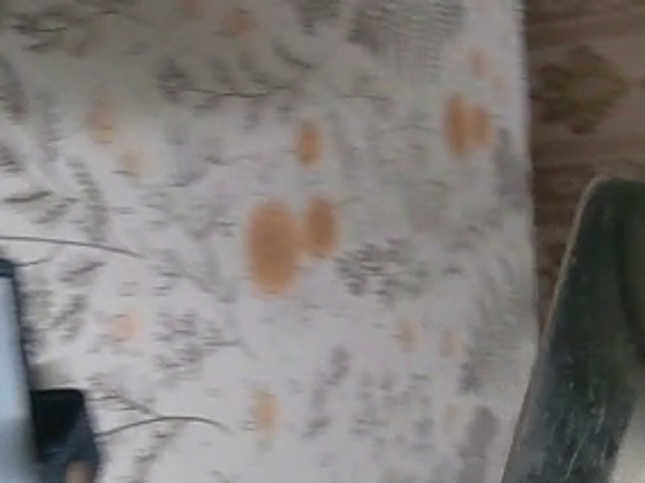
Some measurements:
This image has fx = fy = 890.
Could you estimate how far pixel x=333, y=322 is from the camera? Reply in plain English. The image puts pixel x=333, y=322 at a depth of 16.3 inches.
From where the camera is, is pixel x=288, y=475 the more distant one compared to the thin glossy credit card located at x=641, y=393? yes
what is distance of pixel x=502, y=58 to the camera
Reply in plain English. Pixel x=502, y=58 has a depth from the camera of 24.5 inches.
